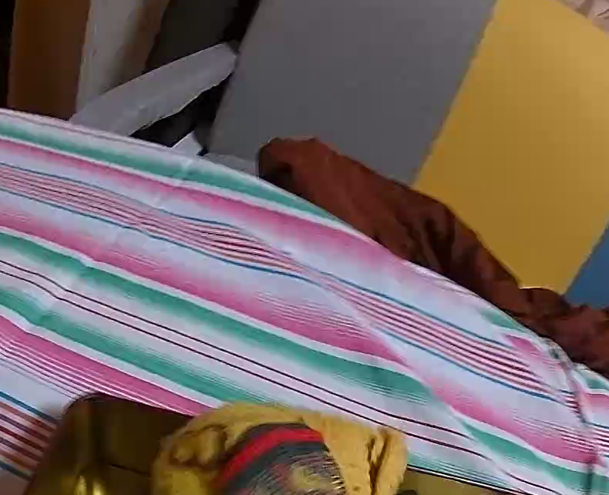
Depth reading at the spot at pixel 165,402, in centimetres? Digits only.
20.9
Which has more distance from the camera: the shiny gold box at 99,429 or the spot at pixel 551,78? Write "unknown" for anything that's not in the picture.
spot at pixel 551,78
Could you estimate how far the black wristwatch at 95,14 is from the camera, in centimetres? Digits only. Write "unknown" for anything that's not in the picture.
unknown
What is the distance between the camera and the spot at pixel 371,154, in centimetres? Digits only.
84.8
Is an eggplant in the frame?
Nope.
